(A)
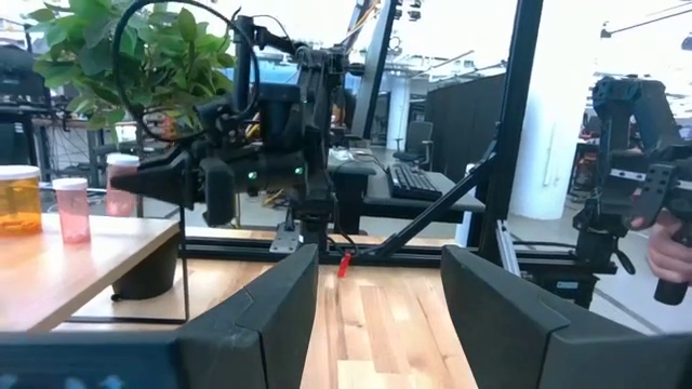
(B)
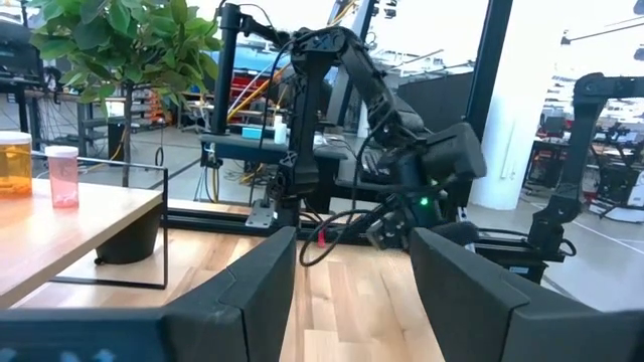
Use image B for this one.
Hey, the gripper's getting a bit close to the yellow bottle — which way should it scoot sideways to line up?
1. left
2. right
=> 1. left
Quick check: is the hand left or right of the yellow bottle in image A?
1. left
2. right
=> 2. right
